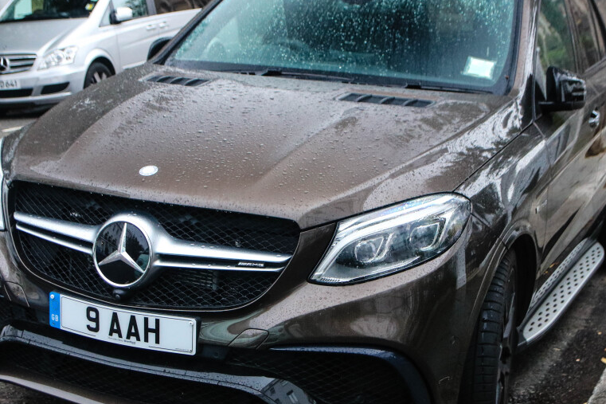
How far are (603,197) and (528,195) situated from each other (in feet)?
5.58

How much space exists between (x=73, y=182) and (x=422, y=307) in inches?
46.0

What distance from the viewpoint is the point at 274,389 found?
9.65 feet

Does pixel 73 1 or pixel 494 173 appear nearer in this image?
pixel 494 173

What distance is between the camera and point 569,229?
4.47 metres

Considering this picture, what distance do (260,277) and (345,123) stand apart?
819 mm

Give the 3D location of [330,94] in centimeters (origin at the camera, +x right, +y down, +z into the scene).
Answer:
(11, -42, 392)

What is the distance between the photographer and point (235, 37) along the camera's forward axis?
4.60 meters

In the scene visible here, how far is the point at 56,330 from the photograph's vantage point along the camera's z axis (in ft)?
10.4

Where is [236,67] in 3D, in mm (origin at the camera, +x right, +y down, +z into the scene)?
(-287, -586, 4388)

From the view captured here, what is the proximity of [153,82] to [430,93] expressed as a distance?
1140 mm

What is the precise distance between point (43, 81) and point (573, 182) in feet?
31.1

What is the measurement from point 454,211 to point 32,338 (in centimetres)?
139

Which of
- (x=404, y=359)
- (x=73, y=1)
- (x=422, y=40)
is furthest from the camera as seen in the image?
(x=73, y=1)

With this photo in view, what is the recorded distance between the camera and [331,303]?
9.53 feet

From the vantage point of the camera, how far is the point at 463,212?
3108 mm

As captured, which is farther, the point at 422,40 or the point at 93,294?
the point at 422,40

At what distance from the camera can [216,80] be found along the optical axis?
4189 mm

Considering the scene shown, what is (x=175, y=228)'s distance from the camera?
9.99 feet

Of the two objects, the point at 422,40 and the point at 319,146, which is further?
the point at 422,40

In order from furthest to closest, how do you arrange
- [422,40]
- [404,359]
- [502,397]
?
[422,40] > [502,397] > [404,359]

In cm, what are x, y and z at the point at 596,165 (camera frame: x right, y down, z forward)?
(143, -18, 491)

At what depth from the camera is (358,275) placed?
2941 millimetres
